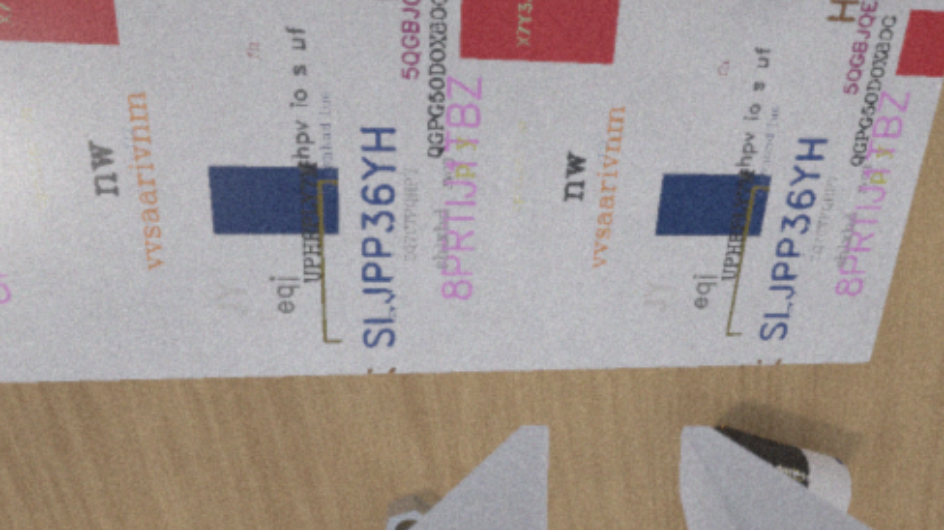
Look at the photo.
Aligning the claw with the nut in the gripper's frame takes 2 in to the left and 3 in down.
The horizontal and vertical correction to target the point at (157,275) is 5 in to the left and 0 in up.
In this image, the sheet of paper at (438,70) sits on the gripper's left.
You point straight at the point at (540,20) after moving 1 in to the left and 3 in up.
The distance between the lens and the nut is 12 in.
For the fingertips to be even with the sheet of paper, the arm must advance 5 in.
